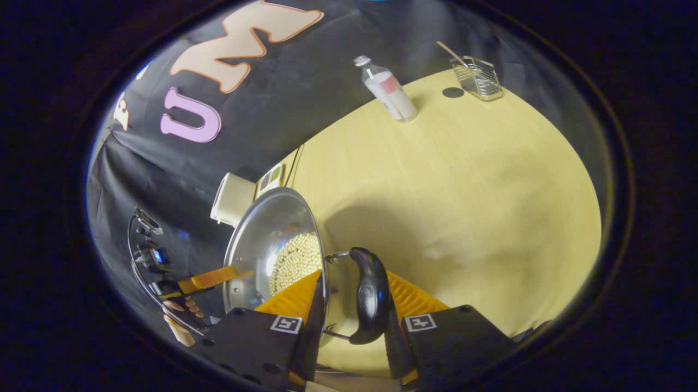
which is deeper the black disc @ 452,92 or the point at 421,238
black disc @ 452,92
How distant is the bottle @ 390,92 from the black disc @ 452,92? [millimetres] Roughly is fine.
176
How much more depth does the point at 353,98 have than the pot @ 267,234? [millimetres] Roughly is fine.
188
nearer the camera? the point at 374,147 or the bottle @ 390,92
bottle @ 390,92
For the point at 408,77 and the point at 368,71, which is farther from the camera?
point at 408,77
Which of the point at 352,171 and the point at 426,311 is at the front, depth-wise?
point at 426,311
